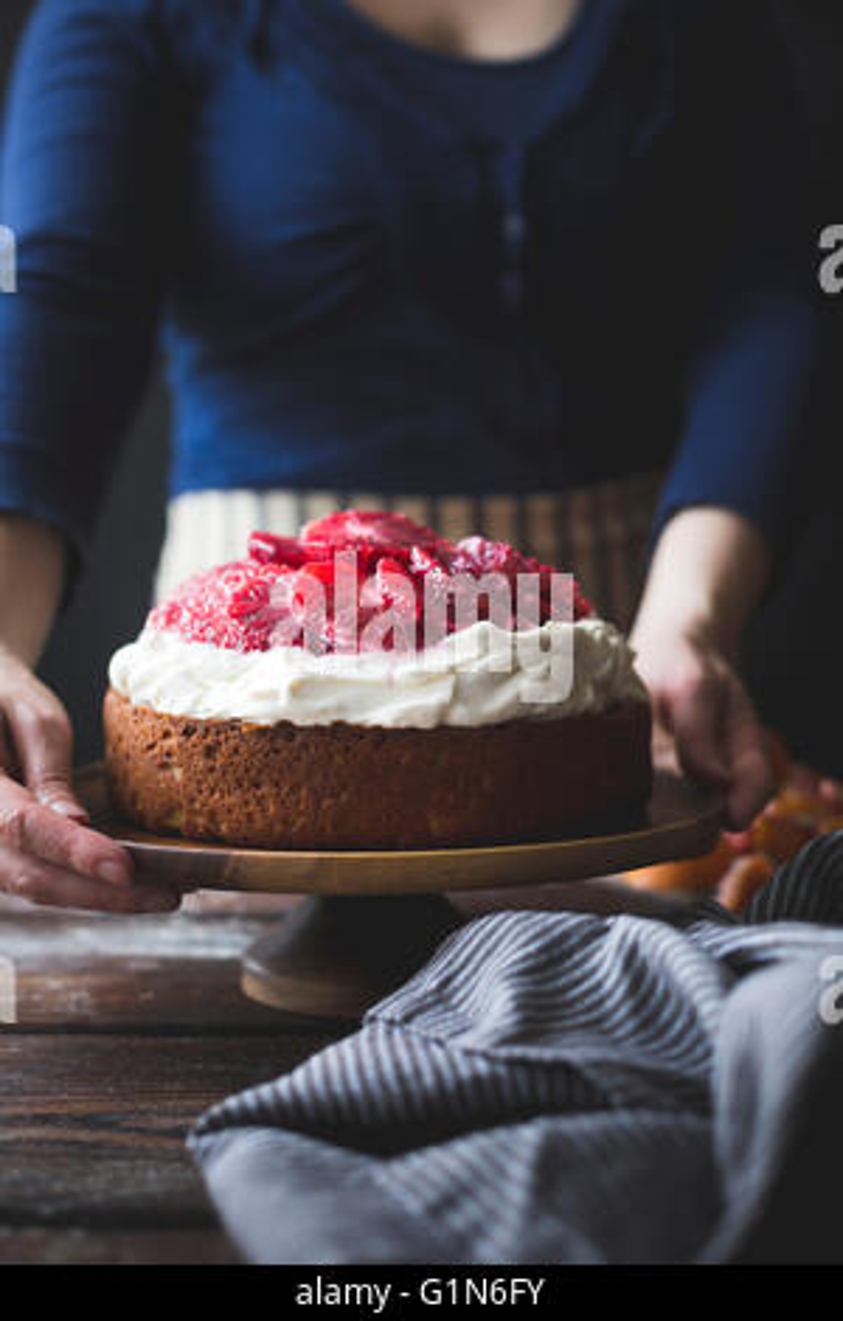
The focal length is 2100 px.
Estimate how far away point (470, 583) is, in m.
0.911
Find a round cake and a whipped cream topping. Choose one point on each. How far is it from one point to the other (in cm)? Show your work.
Round cake: pixel (375, 698), depth ≈ 87.8 cm
Whipped cream topping: pixel (386, 681), depth ≈ 87.8 cm
Offset across the image ≈ 0.8 cm
Depth offset = 87.8 − 87.8 = 0.0 cm
Straight-line distance = √(offset across the image² + depth offset²) = √(0.8² + 0.0²) = 0.8 cm
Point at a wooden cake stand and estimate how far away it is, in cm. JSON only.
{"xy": [391, 892], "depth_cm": 83.1}
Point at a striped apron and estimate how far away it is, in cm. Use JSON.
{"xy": [515, 521], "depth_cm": 134.9}
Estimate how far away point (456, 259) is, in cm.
130.7
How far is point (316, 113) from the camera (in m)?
1.300
